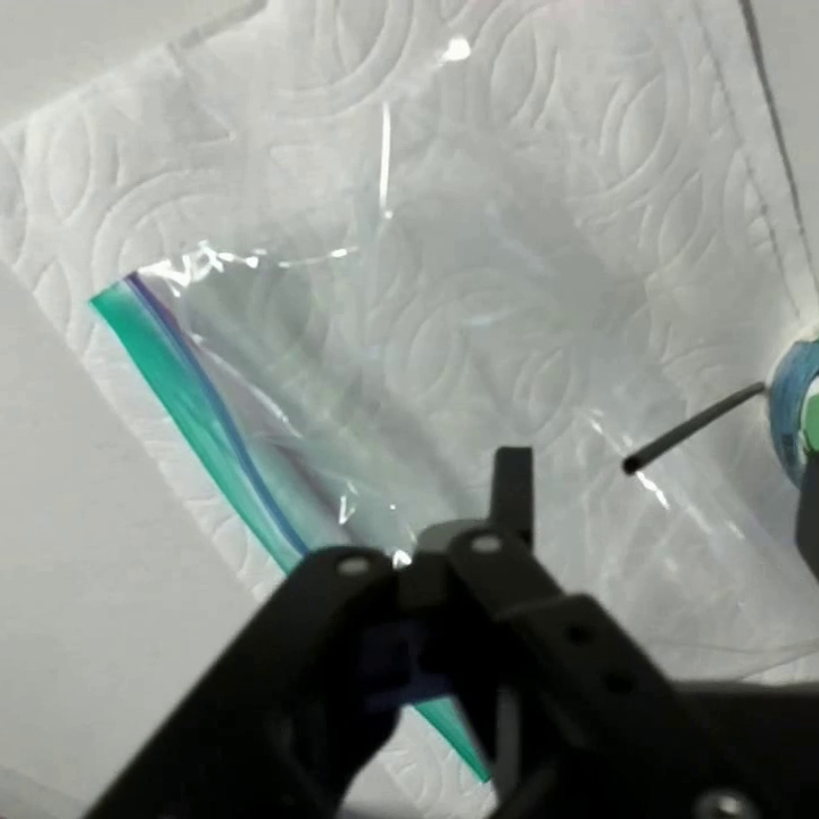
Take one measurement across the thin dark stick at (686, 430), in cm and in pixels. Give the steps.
Physical size ≈ 4.9 cm
Endpoints: (622, 470), (764, 382)
Apparent size = √((764 - 622)² + (470 - 382)²) = 167 px
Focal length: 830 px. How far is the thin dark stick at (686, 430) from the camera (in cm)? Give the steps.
Distance = focal length · physical size / apparent size = 830 · 4.9 / 167 = 24.4 cm
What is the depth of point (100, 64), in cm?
19.0
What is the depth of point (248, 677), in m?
0.094
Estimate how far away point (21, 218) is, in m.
0.197
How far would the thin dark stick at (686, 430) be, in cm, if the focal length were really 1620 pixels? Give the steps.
Distance = focal length · physical size / apparent size = 1620 · 4.9 / 167 = 47.5 cm
